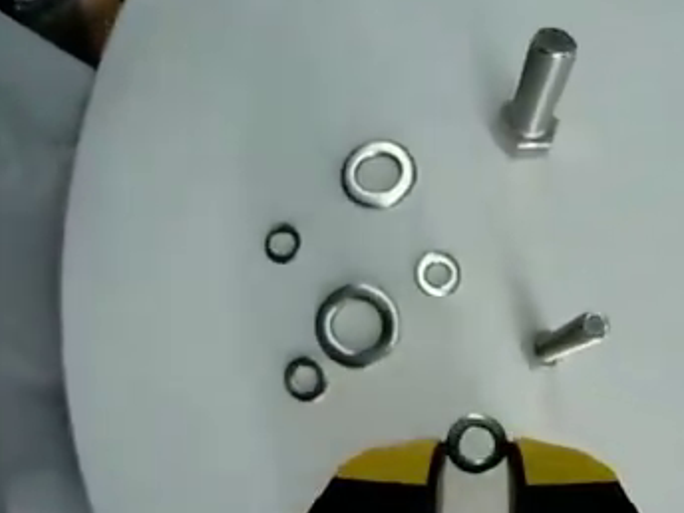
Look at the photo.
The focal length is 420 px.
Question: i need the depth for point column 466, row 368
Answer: approx. 160 millimetres

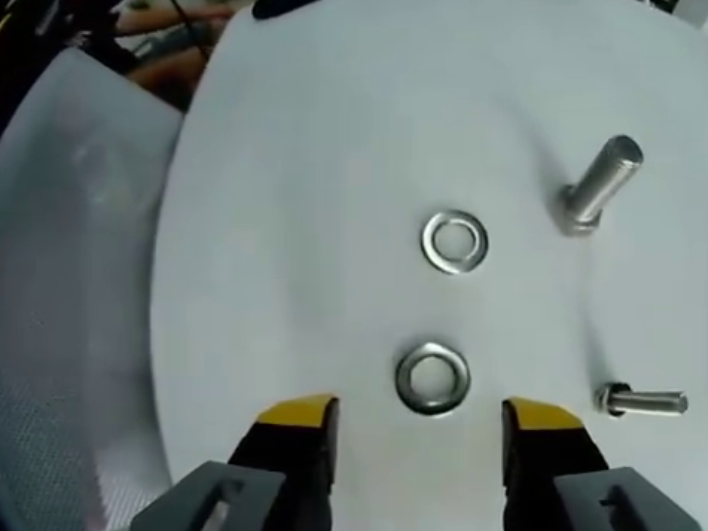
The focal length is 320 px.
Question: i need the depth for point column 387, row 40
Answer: approx. 231 millimetres

